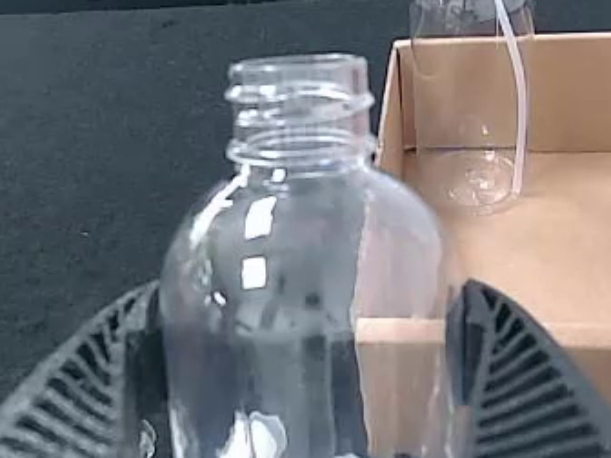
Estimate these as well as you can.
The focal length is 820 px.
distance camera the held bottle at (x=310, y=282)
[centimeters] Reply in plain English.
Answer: Estimated at 11.0 cm.
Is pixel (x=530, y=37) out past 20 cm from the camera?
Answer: yes
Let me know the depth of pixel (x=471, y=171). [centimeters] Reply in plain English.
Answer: Depth: 31.8 cm.
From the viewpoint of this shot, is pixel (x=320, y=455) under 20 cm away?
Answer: yes
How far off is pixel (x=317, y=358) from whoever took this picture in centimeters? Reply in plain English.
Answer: Somewhere near 10.9 cm.
